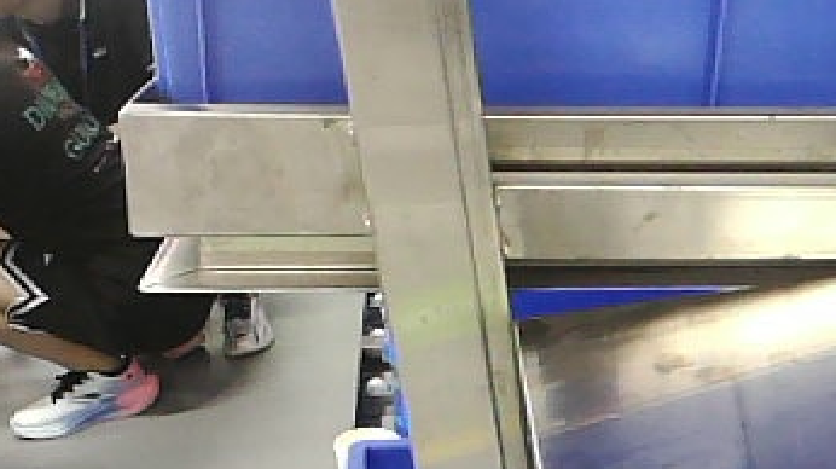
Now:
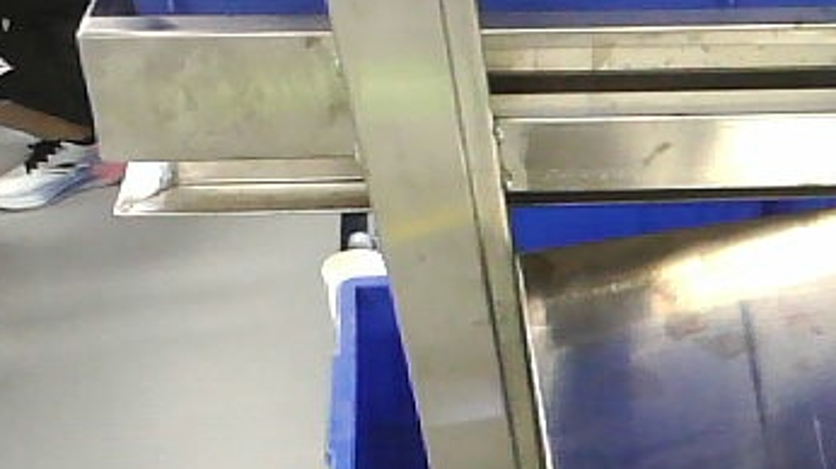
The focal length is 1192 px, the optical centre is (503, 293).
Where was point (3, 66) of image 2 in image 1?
[40, 296]
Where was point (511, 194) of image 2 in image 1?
[509, 261]
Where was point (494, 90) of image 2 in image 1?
[494, 167]
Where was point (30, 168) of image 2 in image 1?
[55, 398]
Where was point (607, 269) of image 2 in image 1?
[599, 327]
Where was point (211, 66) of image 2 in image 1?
[238, 145]
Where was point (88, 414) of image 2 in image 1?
out of view
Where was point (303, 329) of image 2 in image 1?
out of view
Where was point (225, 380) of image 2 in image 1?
out of view
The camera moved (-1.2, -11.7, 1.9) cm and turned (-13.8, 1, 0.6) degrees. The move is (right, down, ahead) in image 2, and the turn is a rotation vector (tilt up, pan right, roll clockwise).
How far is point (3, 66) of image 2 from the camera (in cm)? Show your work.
Same point in image 1: (40, 296)
Lens distortion: small
With the camera's turn undone = (40, 296) rotated by (13.8, -1, -0.6) degrees = (1, 8)
Parallax in y = 8 - 66 = -58 px
Pixels from centre = 8 - 293 = -285 px
Depth = (focal length * move down - pixels from centre * move ahead) / parallax = (1192 * (-11.7) - (-285) * 1.9) / (-58) = (-13946.4 - (-541.5)) / (-58) = -13404.9 / (-58) = 231.1 cm
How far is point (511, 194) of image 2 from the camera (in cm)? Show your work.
Same point in image 1: (509, 261)
Lens distortion: small
With the camera's turn undone = (509, 261) rotated by (13.8, -1, -0.6) degrees = (486, -34)
Parallax in y = -34 - 194 = -228 px
Pixels from centre = -34 - 293 = -327 px
Depth = (focal length * move down - pixels from centre * move ahead) / parallax = (1192 * (-11.7) - (-327) * 1.9) / (-228) = (-13946.4 - (-621.3)) / (-228) = -13325.1 / (-228) = 58.4 cm
